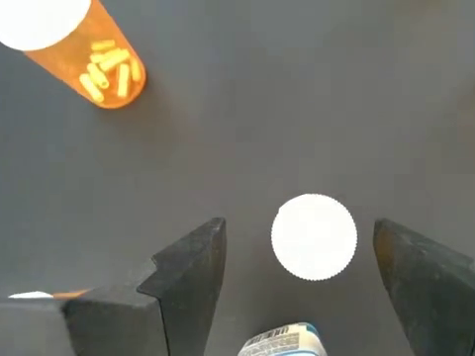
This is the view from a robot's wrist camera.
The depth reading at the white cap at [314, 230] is 10.3 cm.
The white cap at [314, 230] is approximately 2.7 cm in width.
